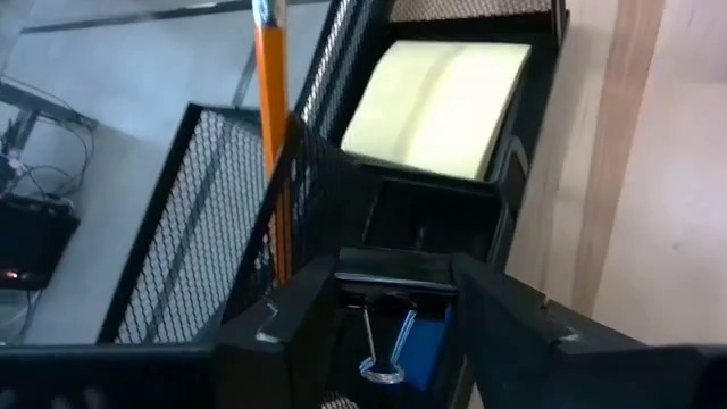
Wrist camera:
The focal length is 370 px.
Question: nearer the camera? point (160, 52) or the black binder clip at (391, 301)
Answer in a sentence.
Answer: Between point (160, 52) and the black binder clip at (391, 301), the lens is nearest to the black binder clip at (391, 301).

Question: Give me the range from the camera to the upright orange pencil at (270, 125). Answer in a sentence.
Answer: The camera is separated from the upright orange pencil at (270, 125) by 0.106 m.

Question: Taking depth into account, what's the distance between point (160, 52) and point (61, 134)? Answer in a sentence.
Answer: Point (160, 52) and point (61, 134) are 0.795 m apart.

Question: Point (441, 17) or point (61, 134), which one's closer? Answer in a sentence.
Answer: Between point (61, 134) and point (441, 17), the one closer to the camera is point (441, 17).

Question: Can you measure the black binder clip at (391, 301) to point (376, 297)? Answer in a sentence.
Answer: Going straight from the black binder clip at (391, 301) to point (376, 297) covers 0.004 m.

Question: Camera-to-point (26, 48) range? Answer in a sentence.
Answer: Seen from the camera, point (26, 48) lies at a depth of 2.534 m.

